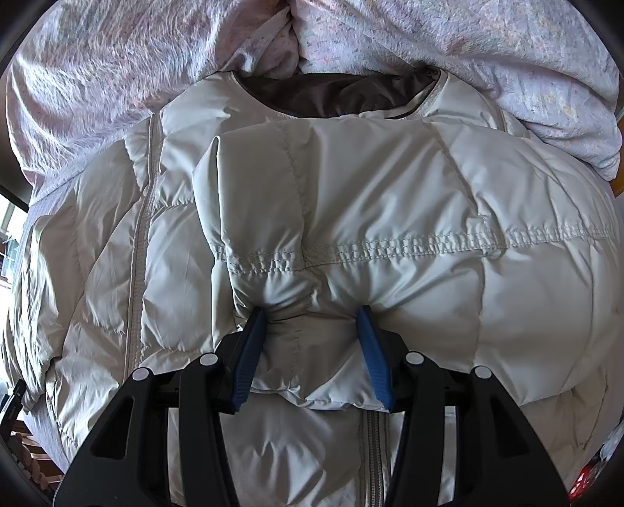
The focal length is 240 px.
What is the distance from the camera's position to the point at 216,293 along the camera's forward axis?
0.326ft

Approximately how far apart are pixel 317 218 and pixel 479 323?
95 mm

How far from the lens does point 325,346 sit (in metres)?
0.099

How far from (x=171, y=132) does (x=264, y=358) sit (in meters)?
0.180

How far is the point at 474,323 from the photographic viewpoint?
3.68 inches

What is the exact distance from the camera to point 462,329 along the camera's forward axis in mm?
94

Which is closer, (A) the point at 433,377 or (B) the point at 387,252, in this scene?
(A) the point at 433,377

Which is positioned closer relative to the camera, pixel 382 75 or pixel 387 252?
pixel 387 252

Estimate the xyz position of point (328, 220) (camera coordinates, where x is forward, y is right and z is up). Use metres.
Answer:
(0.098, 0.007, 0.013)

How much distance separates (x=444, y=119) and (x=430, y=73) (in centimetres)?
5.3

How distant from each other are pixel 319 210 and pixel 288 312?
4.7 centimetres

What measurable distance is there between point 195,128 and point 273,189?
4.36 inches

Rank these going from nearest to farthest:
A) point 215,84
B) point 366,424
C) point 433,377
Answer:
point 433,377 → point 366,424 → point 215,84

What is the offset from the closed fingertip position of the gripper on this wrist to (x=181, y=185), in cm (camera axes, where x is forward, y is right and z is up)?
(0.5, -8.5, 8.0)

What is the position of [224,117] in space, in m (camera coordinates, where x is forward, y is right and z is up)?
(0.144, -0.062, 0.097)

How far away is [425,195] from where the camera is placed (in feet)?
0.312

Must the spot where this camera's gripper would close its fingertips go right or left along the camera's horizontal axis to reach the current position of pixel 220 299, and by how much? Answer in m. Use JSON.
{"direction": "left", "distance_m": 0.042}

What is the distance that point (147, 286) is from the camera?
115 mm

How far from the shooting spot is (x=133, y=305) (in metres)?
0.112

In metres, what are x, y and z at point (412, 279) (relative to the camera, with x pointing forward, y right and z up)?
(0.097, 0.044, -0.012)

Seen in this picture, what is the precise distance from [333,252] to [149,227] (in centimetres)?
12.0

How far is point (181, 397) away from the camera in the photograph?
5.2 centimetres

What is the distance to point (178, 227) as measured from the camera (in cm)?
12.5

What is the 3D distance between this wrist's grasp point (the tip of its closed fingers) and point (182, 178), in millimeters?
121

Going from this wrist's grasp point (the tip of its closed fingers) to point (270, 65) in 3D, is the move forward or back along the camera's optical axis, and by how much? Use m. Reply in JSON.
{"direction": "forward", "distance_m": 0.033}

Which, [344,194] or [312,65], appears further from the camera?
[312,65]

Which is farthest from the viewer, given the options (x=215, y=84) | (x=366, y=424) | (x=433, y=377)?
(x=215, y=84)
